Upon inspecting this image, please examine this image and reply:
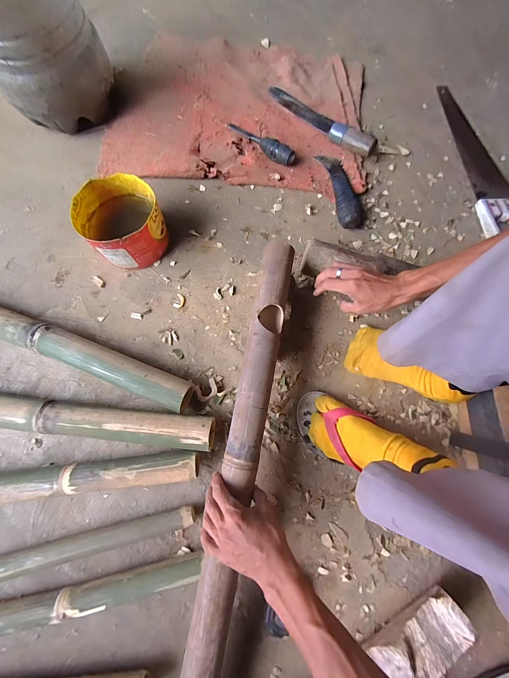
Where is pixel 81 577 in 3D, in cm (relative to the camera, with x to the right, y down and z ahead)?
(-26.4, 36.5, 42.1)

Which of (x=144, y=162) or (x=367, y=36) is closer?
(x=144, y=162)

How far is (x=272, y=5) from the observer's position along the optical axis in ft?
2.524

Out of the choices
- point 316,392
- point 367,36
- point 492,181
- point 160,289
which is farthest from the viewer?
point 367,36

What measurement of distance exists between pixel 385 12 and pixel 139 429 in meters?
1.248

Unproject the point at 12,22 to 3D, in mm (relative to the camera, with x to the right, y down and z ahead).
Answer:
(-402, -527, 458)

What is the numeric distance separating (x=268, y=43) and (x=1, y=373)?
1.023 meters

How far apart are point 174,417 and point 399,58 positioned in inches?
41.38

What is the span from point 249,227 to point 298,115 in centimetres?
32.3

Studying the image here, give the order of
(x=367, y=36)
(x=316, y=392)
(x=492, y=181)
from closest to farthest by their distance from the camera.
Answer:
1. (x=316, y=392)
2. (x=492, y=181)
3. (x=367, y=36)

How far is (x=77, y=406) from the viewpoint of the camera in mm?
453

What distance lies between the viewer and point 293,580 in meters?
0.300

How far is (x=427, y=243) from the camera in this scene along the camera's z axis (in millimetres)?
591

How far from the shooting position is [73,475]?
16.56 inches

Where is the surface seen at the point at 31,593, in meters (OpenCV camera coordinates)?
(-0.333, 0.380, 0.412)

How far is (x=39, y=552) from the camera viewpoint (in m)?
0.407

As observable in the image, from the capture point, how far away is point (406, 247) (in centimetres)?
59.0

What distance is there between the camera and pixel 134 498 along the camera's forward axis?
46.2 centimetres

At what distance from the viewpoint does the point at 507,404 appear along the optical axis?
40.8 cm

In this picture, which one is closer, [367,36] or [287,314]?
[287,314]

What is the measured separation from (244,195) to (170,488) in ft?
2.007

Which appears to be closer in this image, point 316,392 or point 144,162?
point 316,392

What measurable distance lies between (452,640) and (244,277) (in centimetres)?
65.1
